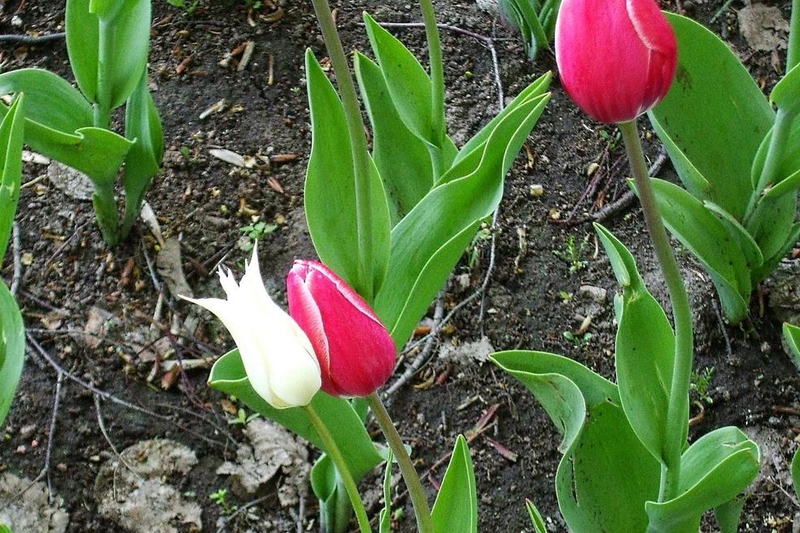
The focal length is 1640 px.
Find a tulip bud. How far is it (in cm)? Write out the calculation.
Position in the image: (265, 340)
Edges: (222, 268), (306, 405)
Apparent size = sqrt((306 - 222)**2 + (405 - 268)**2) = 161 px
True size ~ 5.1 cm
Depth = focal length * true size / apparent size = 1640 * 5.1 / 161 = 52.0 cm
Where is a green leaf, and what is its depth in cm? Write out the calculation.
Position in the image: (341, 189)
Edges: (307, 49), (365, 296)
Apparent size = sqrt((365 - 307)**2 + (296 - 49)**2) = 254 px
True size ~ 11.3 cm
Depth = focal length * true size / apparent size = 1640 * 11.3 / 254 = 73.0 cm
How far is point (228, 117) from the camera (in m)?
0.970
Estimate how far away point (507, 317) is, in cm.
86.5
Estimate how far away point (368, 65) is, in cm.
78.0
